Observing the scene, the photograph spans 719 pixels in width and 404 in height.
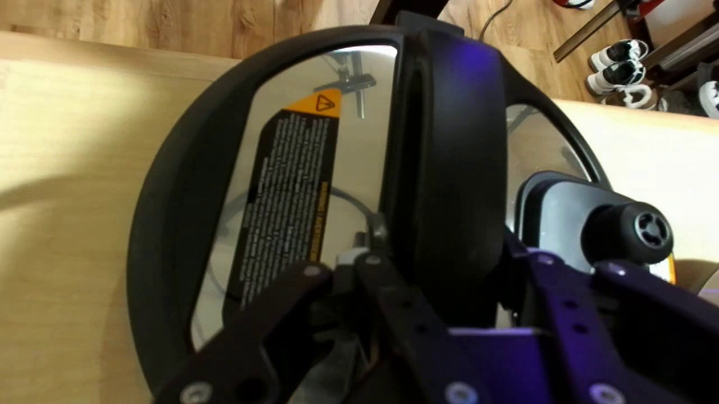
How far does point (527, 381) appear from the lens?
0.083 m

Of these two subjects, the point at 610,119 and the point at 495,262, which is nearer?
the point at 495,262

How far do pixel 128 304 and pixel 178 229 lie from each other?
39mm

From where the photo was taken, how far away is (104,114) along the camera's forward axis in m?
0.223

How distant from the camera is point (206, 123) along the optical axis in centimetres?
19.0

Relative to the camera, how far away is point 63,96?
8.65 inches

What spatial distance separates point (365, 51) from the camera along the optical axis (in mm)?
205

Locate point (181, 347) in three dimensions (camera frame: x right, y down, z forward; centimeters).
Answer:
(-7.5, 6.0, 17.1)

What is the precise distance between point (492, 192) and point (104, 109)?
20.7 centimetres

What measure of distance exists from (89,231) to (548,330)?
20.9 centimetres

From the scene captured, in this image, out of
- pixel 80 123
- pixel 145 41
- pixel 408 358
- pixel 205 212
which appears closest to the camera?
pixel 408 358

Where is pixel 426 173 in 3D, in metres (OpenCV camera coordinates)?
(0.022, -0.010, 0.142)

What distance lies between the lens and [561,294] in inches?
4.13

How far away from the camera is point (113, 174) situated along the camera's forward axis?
215mm

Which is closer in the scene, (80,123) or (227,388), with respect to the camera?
(227,388)

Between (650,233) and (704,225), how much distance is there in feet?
0.691

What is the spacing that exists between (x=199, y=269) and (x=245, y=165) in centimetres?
5.0

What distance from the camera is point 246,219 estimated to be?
0.184 metres

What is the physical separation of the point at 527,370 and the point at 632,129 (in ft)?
1.096

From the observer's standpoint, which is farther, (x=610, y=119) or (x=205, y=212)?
(x=610, y=119)

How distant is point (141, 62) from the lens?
9.36 inches

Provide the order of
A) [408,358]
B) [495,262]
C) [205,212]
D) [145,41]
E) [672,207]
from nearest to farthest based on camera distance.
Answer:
[408,358] < [495,262] < [205,212] < [672,207] < [145,41]

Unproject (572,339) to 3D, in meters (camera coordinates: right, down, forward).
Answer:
(0.044, 0.029, 0.086)
